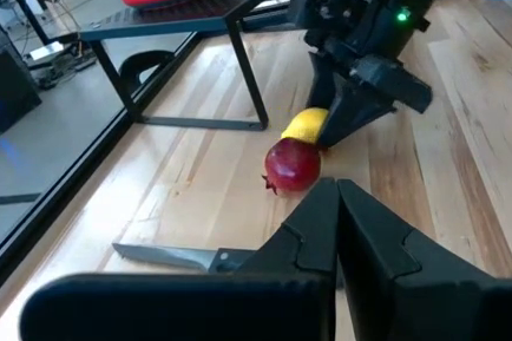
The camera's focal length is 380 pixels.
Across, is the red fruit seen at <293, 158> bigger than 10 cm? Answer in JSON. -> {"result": false}
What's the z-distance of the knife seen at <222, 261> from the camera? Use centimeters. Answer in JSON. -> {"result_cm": 28.3}
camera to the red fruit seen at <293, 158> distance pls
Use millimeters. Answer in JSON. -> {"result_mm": 318}
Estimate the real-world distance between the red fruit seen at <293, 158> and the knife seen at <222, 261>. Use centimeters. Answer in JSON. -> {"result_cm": 9.7}
